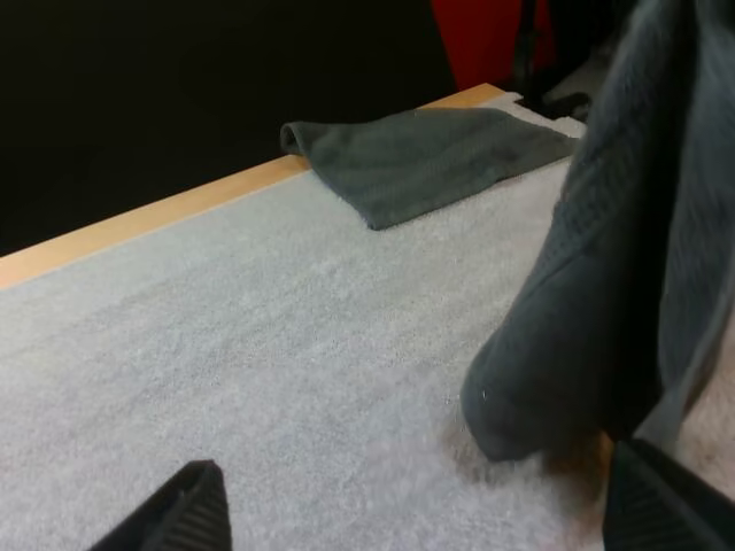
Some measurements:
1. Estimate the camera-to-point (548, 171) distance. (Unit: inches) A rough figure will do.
24 inches.
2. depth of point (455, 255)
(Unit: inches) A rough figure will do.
21 inches.
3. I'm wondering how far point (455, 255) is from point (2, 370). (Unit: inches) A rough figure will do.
12 inches.
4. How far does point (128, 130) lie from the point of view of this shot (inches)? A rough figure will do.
28 inches.
